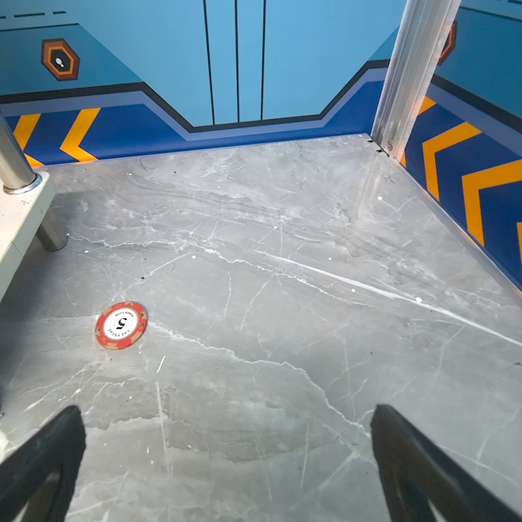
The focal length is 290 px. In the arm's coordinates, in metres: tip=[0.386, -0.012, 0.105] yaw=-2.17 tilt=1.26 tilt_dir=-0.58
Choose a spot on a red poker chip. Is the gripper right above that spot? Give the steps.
Red poker chip: pixel (122, 323)
Where the gripper would land: (233, 483)
Gap right in the picture ≈ -0.086 m
Gap up in the picture ≈ 0.098 m
Picture right, in the arm's axes = (cos(yaw), sin(yaw)) = (cos(-2.17), sin(-2.17)) = (-0.564, -0.826)
Picture up, in the arm's axes = (-sin(yaw), cos(yaw)) = (0.826, -0.564)
Move = gap right × picture right + gap up × picture up = -0.086 × (-0.564, -0.826) + 0.098 × (0.826, -0.564) = (0.129, 0.016) m
New position = tip + move = (0.386, -0.012) + (0.129, 0.016) = (0.515, 0.004) m
Distance to move = √(0.129² + 0.016²) = 0.130 m
Lined up (within 0.02 m)? 0.130 ≥ 0.02, so no
